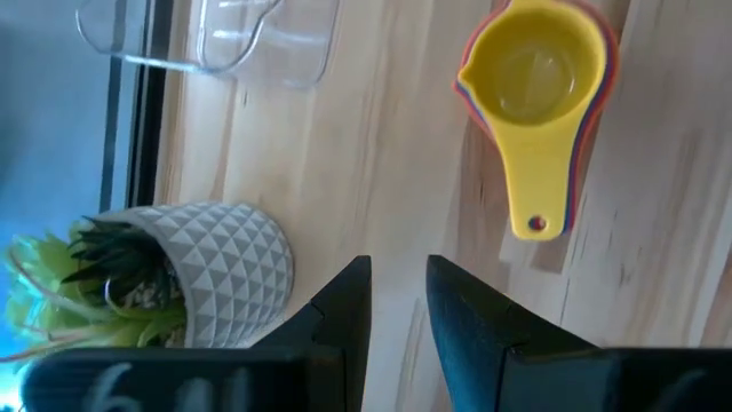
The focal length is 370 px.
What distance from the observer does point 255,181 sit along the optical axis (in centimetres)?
35.8

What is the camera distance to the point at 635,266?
9.84 inches

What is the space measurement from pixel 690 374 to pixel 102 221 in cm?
29.8

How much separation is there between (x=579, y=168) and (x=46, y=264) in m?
0.348

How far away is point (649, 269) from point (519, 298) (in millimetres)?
85

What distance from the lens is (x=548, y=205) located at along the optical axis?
217 millimetres

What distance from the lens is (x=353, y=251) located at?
12.82 inches

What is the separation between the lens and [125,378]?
0.035 m

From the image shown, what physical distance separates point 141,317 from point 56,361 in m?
0.221

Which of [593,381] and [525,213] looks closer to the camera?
[593,381]

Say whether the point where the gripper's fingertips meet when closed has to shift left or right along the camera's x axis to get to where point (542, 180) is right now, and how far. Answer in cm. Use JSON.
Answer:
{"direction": "right", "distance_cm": 9.1}

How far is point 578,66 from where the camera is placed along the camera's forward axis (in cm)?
21.5

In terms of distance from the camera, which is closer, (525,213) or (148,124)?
(525,213)

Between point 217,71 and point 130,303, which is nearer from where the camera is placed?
point 130,303

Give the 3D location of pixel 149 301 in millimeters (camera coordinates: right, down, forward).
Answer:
(-136, 57, 228)

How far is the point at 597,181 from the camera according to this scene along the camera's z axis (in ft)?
0.836

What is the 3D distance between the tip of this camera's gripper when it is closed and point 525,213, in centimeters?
14.2

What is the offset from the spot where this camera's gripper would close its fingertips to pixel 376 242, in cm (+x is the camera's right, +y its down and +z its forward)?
(-0.3, 0.9, 20.8)

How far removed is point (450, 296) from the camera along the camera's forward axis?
0.269 ft

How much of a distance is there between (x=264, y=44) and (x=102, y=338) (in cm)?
27.1

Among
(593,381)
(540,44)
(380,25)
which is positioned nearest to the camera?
(593,381)

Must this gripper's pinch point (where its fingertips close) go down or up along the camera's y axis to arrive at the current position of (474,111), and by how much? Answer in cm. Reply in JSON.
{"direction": "up", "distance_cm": 7.8}

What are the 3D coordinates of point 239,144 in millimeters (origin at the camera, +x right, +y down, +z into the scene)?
(-127, -63, 363)

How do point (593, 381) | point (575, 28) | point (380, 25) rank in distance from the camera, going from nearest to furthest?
point (593, 381) < point (575, 28) < point (380, 25)

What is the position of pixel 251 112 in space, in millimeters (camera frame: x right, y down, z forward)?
(-113, -93, 355)

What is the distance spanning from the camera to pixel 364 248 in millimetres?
322

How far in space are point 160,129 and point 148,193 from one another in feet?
0.235
